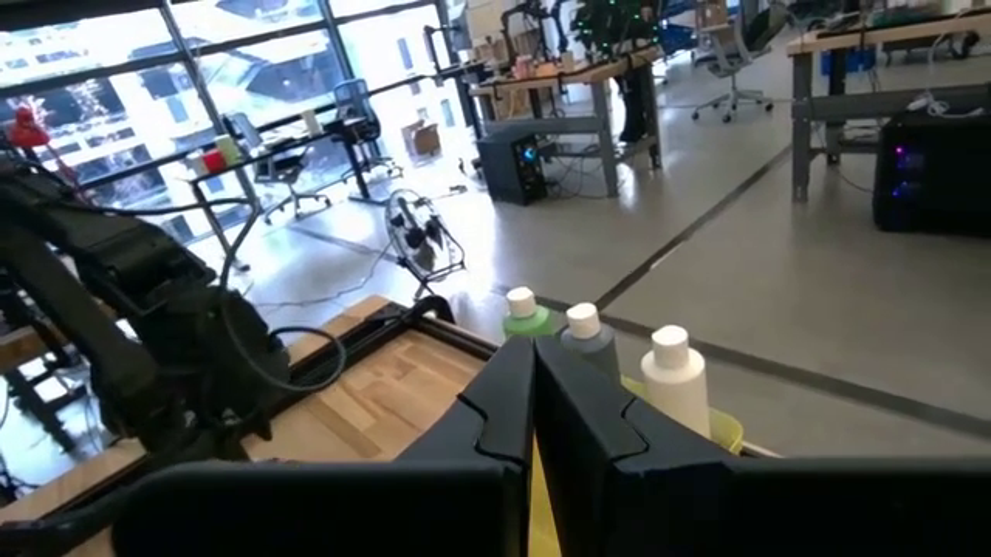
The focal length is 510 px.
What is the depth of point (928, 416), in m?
1.39
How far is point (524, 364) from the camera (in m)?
0.09
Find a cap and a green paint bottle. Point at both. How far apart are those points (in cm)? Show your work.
Cap: pixel (669, 339), depth ≈ 39.3 cm
Green paint bottle: pixel (528, 322), depth ≈ 51.3 cm
Offset across the image ≈ 10.1 cm
Depth offset = 51.3 - 39.3 = 12.0 cm
Total distance = √(offset across the image² + depth offset²) = √(10.1² + 12.0²) = 15.7 cm
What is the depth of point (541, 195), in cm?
375.5
